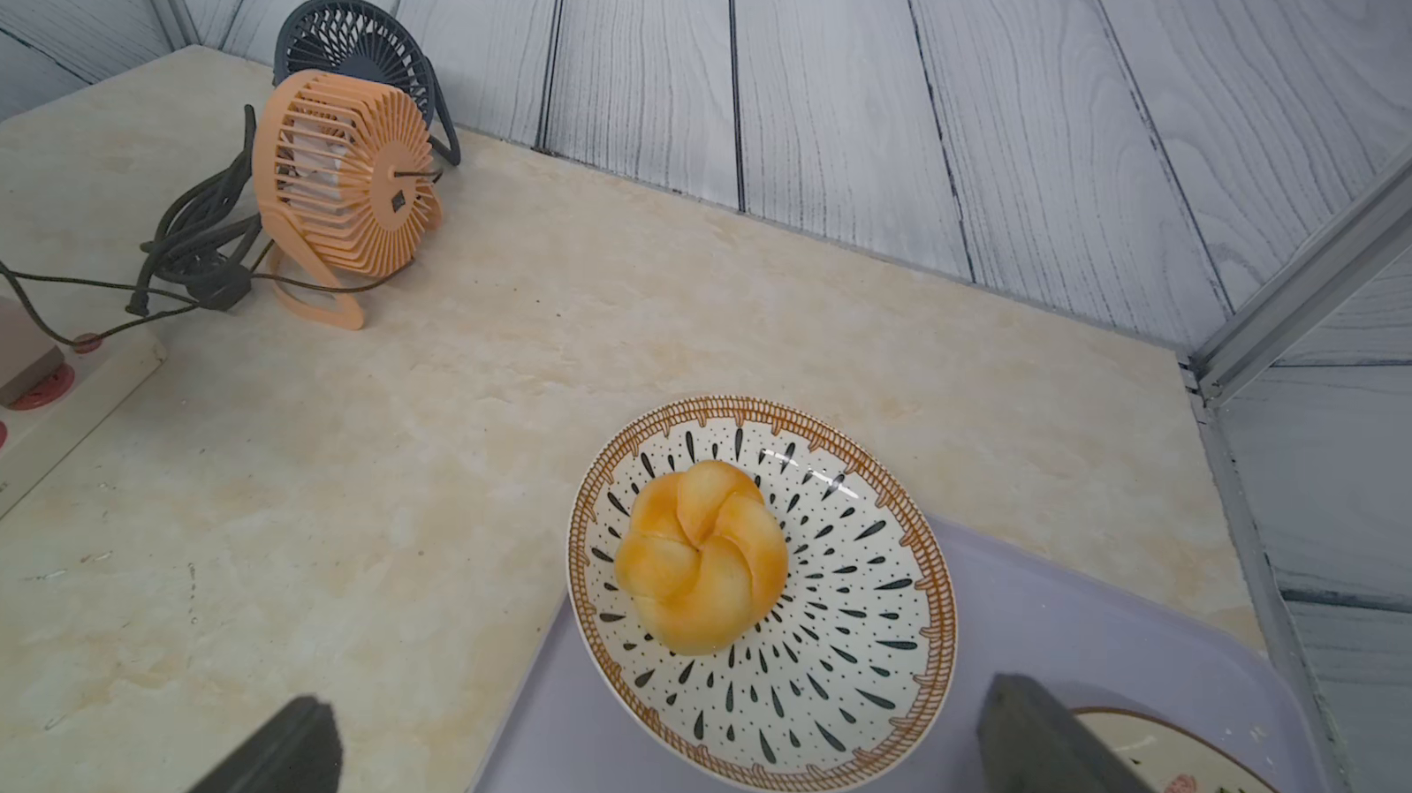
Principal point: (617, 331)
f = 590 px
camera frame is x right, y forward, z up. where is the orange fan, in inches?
[-7.0, 15.0, 4.8]

